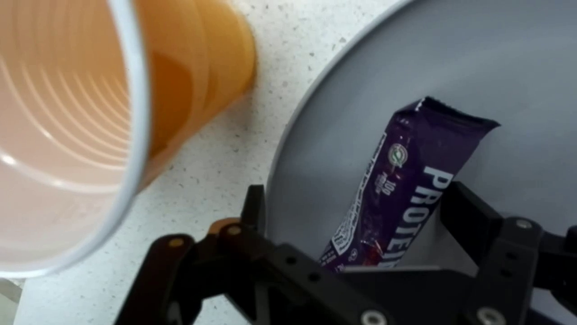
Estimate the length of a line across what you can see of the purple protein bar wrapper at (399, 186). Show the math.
True span ≈ 3.5 cm
Edge pixels: (369, 164), (433, 211)
Apparent span = √((433 - 369)² + (211 - 164)²) = 79 px
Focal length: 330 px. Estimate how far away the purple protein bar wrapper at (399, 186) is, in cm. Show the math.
Depth = focal length × true span / apparent span = 330 × 3.5 / 79 = 14.6 cm
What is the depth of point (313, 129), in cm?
16.5
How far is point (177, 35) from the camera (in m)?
0.071
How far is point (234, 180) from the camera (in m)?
0.191
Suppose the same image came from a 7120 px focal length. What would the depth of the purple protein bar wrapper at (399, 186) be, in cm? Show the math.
Depth = focal length × true span / apparent span = 7120 × 3.5 / 79 = 315.4 cm
